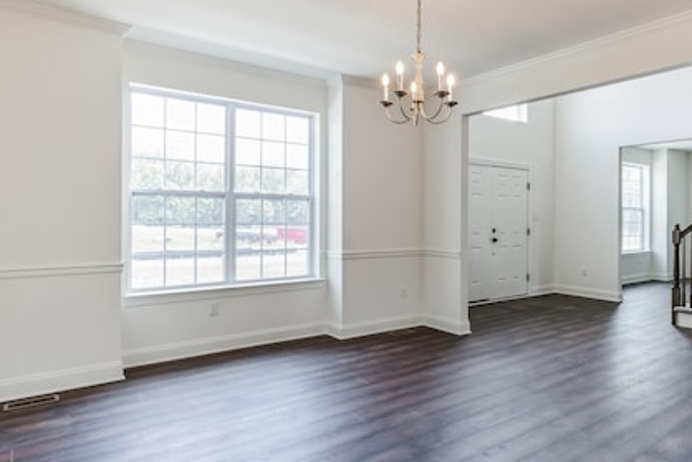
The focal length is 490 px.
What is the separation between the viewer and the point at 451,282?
539cm

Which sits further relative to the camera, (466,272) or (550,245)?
(550,245)

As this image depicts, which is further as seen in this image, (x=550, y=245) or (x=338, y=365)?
(x=550, y=245)

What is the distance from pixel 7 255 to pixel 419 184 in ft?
12.6

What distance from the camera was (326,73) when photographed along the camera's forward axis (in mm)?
5149

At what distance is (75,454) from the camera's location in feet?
9.32

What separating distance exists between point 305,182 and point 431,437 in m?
3.21

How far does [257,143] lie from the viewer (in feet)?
16.7

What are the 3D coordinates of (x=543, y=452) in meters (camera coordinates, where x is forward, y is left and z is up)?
(2.56, -1.08, -1.21)

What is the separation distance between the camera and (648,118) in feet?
22.1

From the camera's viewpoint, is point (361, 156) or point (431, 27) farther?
point (361, 156)

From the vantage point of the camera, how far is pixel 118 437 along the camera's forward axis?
302 cm

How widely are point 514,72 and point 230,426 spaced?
3851 millimetres

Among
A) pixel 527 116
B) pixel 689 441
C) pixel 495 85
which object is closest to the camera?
pixel 689 441

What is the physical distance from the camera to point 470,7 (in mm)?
3354

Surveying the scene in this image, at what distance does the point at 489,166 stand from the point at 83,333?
18.5 feet

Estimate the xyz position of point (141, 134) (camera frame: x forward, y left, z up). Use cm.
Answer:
(449, 173, 83)

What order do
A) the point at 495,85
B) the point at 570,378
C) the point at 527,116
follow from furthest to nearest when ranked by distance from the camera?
the point at 527,116 → the point at 495,85 → the point at 570,378

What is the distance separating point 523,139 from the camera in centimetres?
770

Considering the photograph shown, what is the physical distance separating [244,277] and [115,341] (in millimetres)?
1295

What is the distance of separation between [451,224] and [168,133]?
9.69 feet

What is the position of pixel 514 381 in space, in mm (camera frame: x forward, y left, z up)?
(3695, -1315, -1174)

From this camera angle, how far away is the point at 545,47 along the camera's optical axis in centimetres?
401
